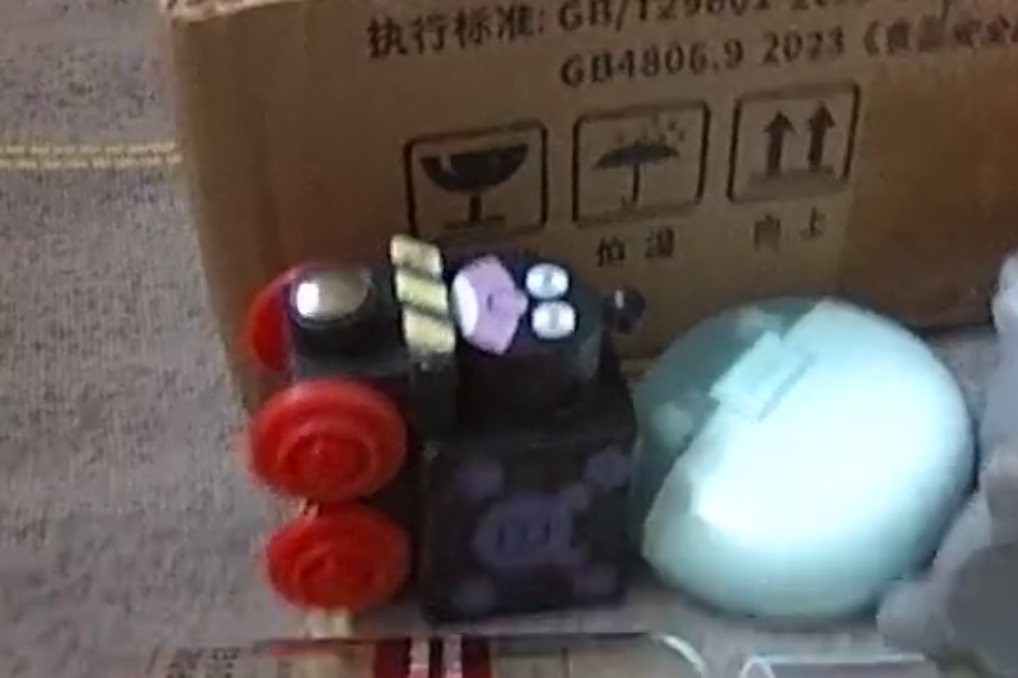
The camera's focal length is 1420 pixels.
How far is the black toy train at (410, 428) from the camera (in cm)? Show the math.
Real size ≈ 4.9 cm
Opposite edges: (249, 426), (638, 432)
Apparent size = √((638 − 249)² + (432 − 426)²) = 389 px
Depth = focal length × real size ÷ apparent size = 1420 × 4.9 ÷ 389 = 17.9 cm
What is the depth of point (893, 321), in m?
0.24
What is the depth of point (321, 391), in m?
0.17
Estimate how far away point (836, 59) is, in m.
0.20
